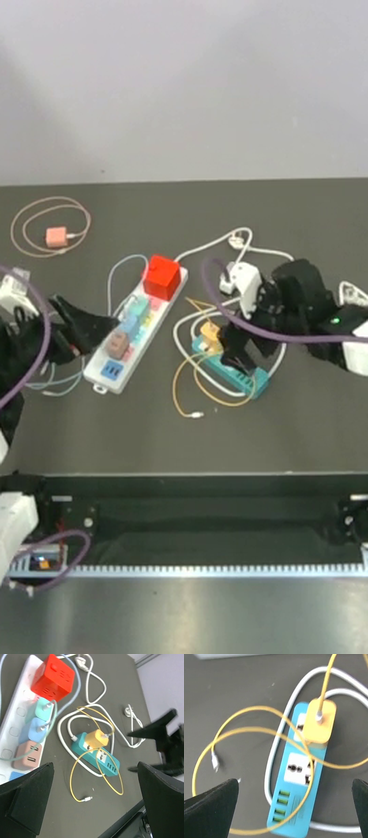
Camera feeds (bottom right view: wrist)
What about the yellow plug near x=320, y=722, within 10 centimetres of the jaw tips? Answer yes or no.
Yes.
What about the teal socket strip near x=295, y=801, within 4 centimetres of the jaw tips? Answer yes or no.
No.
